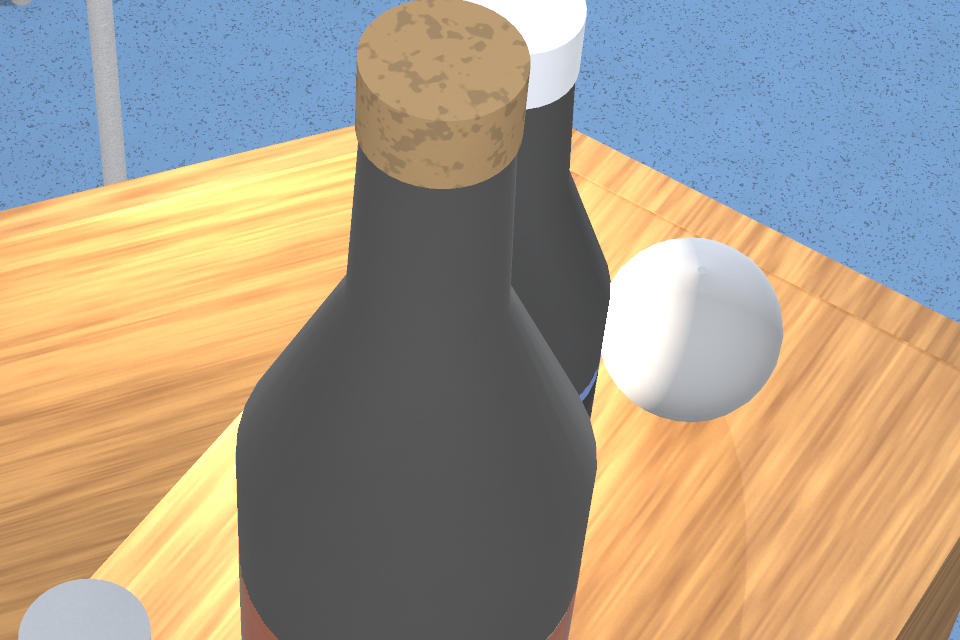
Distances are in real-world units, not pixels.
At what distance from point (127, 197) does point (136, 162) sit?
7.043ft

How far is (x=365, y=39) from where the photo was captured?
0.406 metres

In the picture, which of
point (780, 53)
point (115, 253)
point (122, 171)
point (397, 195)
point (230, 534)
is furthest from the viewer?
point (780, 53)

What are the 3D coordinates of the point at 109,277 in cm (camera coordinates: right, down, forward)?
(-12.6, -1.4, 79.8)

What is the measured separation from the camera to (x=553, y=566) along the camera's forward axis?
483mm

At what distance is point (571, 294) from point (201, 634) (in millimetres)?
179

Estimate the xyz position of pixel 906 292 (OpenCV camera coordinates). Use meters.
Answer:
(0.516, -0.033, 2.842)

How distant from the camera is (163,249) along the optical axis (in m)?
0.798

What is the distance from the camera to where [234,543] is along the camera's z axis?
69.7 centimetres

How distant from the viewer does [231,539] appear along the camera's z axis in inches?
27.45

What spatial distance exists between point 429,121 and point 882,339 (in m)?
0.394

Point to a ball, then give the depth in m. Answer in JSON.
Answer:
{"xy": [691, 329], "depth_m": 0.694}

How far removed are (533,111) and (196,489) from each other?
23.2cm

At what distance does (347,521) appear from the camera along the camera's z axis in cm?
46.3

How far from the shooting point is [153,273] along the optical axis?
0.805 m

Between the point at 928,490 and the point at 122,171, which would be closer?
the point at 928,490

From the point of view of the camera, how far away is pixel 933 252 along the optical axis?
2885 millimetres

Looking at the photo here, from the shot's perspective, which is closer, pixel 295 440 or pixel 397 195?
pixel 397 195
